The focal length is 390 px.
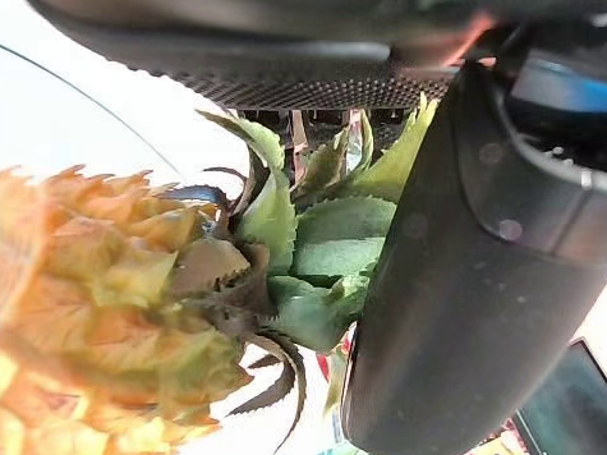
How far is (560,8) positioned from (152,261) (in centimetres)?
9.4

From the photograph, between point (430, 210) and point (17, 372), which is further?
point (17, 372)

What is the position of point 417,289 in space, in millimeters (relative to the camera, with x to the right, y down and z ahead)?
(19, 11, 64)

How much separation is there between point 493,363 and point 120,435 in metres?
0.087

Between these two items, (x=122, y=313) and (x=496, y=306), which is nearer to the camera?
(x=496, y=306)

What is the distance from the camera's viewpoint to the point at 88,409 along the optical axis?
0.095 meters

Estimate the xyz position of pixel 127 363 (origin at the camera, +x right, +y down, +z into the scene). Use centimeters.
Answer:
(-4.0, 3.1, 9.6)

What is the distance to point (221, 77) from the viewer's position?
63mm

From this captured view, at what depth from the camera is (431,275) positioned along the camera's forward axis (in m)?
0.061

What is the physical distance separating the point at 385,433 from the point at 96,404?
0.213 feet

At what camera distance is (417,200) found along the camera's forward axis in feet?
0.201

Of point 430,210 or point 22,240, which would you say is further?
point 22,240

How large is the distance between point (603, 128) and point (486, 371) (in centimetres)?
4.4

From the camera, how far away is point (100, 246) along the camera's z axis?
9.5 centimetres

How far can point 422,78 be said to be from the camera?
0.062 m

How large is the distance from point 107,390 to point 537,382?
0.092 meters

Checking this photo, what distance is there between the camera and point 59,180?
0.342 ft

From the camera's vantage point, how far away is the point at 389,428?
0.083 metres

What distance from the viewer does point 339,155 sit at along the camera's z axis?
0.363ft

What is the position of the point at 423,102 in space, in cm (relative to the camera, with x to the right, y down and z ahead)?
(2.7, -2.8, 8.4)
